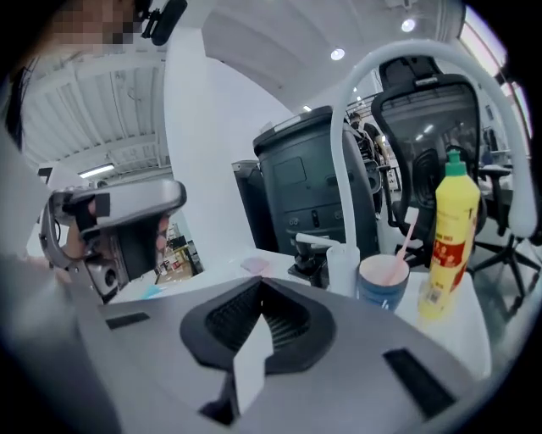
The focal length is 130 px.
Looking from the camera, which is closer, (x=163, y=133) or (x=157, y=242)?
(x=157, y=242)

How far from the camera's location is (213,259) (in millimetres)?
540

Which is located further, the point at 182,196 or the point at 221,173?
the point at 221,173

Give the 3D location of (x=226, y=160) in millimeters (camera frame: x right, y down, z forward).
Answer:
(-177, -254, 540)

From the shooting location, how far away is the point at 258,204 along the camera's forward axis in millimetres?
1017

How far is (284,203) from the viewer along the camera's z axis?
2.149 ft

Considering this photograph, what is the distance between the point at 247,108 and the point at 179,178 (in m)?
2.12

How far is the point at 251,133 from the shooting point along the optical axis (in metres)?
1.78

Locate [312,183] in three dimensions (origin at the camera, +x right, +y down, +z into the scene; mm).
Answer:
(210, -151, 555)

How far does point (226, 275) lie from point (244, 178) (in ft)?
2.38

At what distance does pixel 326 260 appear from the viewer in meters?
0.25

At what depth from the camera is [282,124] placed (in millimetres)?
492

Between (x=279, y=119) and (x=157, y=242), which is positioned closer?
(x=157, y=242)

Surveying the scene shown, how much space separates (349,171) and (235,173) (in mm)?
758

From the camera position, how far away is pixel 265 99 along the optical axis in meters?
2.03

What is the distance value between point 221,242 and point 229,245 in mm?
42

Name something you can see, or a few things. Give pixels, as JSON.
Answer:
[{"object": "pink toothbrush", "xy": [405, 241]}]

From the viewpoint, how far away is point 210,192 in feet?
1.64
